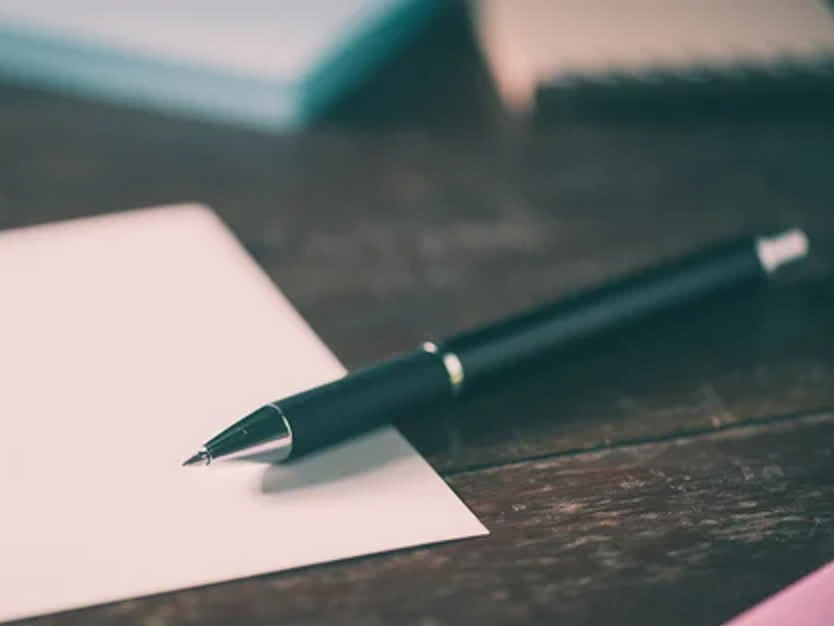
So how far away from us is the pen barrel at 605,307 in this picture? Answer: 42.9 centimetres
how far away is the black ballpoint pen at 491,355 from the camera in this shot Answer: 41.3 centimetres
